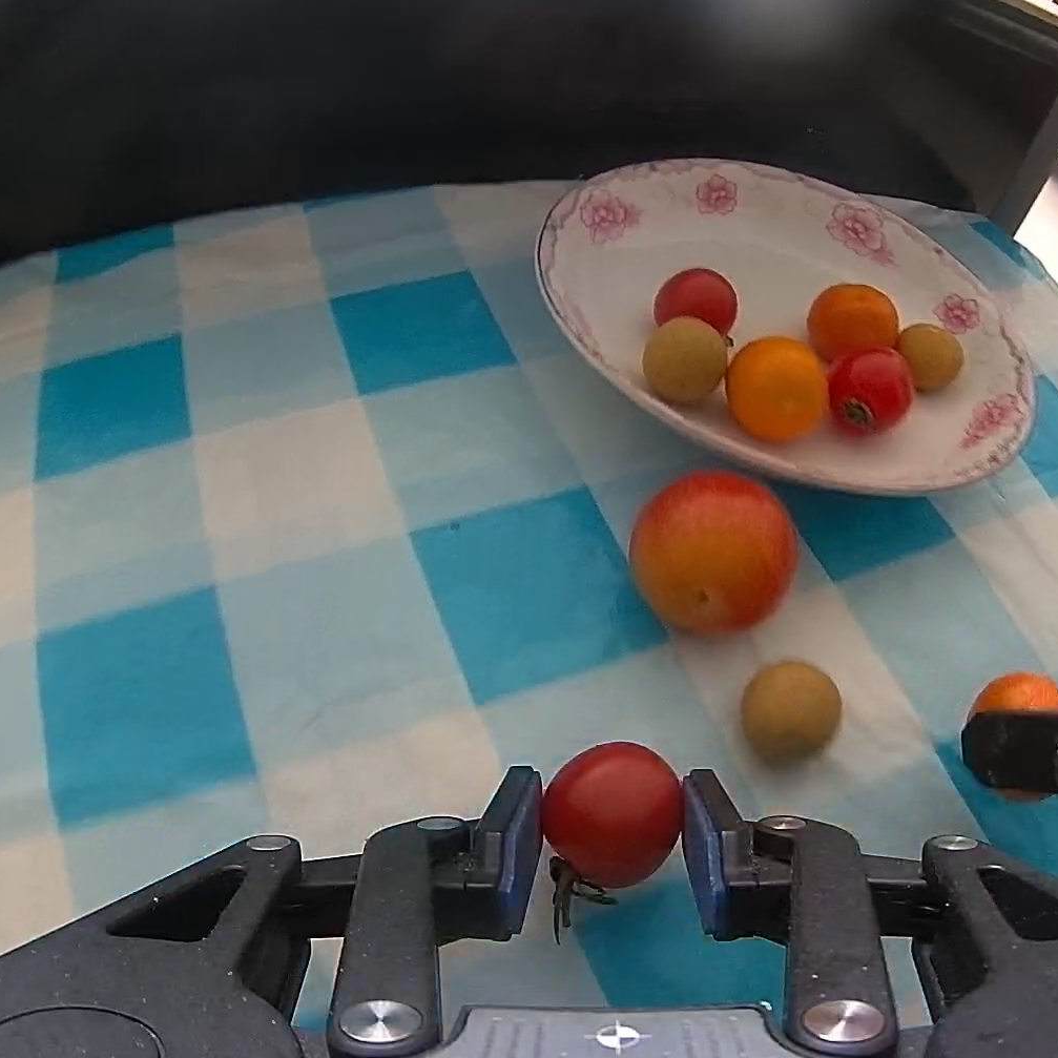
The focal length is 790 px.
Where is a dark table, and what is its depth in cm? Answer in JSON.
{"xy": [410, 57], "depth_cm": 23.7}
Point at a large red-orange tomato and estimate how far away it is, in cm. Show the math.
Pixel: (711, 551)
Endpoints: (646, 600), (783, 506)
Span in the image = sqrt((783 - 646)^2 + (600 - 506)^2) = 166 px
Actual span: about 4.2 cm
Distance = focal length * actual span / span in the image = 790 * 4.2 / 166 = 20.0 cm
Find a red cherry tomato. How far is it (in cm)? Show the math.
Pixel: (612, 813)
Endpoints: (566, 863), (664, 760)
Span in the image = sqrt((664 - 566)^2 + (863 - 760)^2) = 142 px
Actual span: about 2.7 cm
Distance = focal length * actual span / span in the image = 790 * 2.7 / 142 = 15.0 cm
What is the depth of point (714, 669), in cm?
20.6
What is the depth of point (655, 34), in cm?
25.4
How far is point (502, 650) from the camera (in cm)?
19.8
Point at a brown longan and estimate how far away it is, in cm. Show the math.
Pixel: (790, 710)
Endpoints: (778, 662), (803, 760)
Span in the image = sqrt((803 - 778)^2 + (760 - 662)^2) = 101 px
Actual span: about 2.5 cm
Distance = focal length * actual span / span in the image = 790 * 2.5 / 101 = 19.6 cm
